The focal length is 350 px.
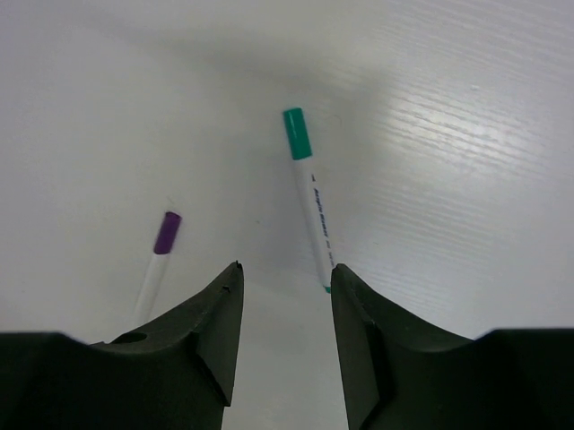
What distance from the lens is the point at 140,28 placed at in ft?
0.71

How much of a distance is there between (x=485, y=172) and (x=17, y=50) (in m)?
0.31

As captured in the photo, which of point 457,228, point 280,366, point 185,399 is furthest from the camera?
point 280,366

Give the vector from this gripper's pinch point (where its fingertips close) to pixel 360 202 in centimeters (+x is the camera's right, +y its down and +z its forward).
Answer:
(4.5, -3.2, 7.5)

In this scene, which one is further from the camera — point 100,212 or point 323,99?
point 100,212

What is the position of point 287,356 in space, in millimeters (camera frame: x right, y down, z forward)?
(-5, 104, 268)

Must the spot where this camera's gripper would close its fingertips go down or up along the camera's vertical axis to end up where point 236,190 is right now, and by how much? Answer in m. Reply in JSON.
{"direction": "up", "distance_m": 0.041}

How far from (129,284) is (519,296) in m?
0.28

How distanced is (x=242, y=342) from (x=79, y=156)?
18.2 cm

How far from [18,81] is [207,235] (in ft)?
0.55

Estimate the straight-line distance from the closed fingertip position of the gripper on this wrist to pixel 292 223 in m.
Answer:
0.09

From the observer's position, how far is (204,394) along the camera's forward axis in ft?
0.26

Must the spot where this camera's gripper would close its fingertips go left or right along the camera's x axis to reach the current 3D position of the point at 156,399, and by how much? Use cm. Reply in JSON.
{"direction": "left", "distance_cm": 1.9}

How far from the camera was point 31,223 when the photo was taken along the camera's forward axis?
274mm

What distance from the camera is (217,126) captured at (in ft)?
0.74

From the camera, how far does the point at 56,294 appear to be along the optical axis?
0.957 ft

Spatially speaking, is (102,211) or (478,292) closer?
(478,292)

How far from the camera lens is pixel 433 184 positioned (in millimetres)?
213

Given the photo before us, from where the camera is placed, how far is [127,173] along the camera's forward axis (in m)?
0.25

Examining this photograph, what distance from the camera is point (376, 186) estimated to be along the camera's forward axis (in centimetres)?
21.9

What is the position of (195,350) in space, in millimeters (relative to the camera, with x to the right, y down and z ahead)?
(-20, 27, 72)

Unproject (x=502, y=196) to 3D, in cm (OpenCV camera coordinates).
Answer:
(12.4, -1.4, 20.8)

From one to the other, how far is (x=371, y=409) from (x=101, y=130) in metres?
0.24

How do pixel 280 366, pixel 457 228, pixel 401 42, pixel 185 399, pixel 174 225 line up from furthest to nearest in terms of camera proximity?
pixel 280 366 > pixel 174 225 > pixel 457 228 > pixel 401 42 > pixel 185 399

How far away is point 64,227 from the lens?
27.0 centimetres

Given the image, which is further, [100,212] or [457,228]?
[100,212]

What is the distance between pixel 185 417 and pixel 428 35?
20.8 cm
